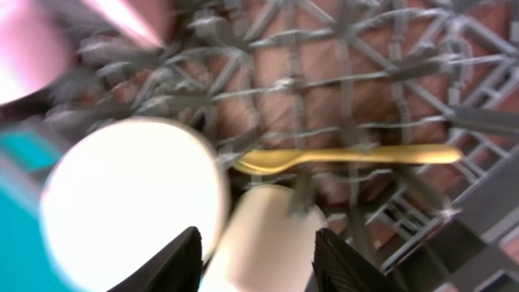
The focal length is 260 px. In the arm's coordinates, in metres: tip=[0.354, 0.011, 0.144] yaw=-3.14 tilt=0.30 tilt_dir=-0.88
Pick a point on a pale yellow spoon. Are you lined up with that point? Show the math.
Pale yellow spoon: at (262, 162)
Where the gripper would land: (287, 158)
Error right in the image ~ -0.020 m
Error up in the image ~ -0.004 m
Image right, in the arm's axes = (cos(yaw), sin(yaw)) = (cos(-3.14), sin(-3.14)) = (-1.000, -0.002)
Image up, in the arm's axes = (-sin(yaw), cos(yaw)) = (0.002, -1.000)
Move = error right * image right + error up * image up = -0.020 * (-1.000, -0.002) + (-0.004) * (0.002, -1.000) = (0.020, 0.004) m
New position = tip + move = (0.354, 0.011) + (0.020, 0.004) = (0.374, 0.015) m
Distance to move = sqrt(0.020**2 + 0.004**2) = 0.02040 m
Lined up (within 0.02 m)? 0.02040 >= 0.02, so no
